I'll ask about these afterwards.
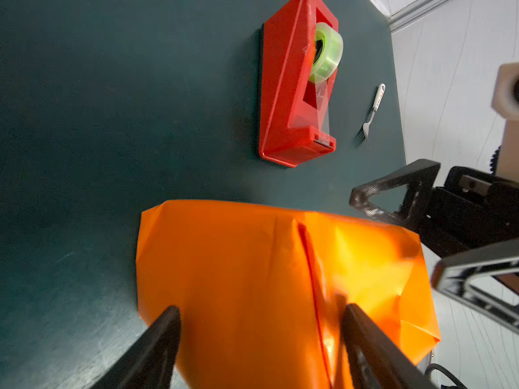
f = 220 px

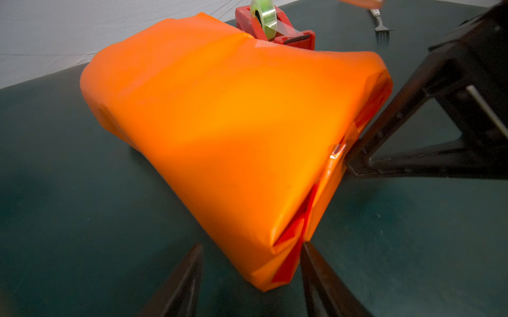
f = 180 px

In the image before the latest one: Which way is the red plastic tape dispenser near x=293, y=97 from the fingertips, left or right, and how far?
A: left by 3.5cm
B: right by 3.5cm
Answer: B
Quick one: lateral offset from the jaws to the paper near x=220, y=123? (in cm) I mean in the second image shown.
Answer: left by 1.6cm
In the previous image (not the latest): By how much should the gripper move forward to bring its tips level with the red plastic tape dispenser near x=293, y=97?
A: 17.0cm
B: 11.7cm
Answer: A
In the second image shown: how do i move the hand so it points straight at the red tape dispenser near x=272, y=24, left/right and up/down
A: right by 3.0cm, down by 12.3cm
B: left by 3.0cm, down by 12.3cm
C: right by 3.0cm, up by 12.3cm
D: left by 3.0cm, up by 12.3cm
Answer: C
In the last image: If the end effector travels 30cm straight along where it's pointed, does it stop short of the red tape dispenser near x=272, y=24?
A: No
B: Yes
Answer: A
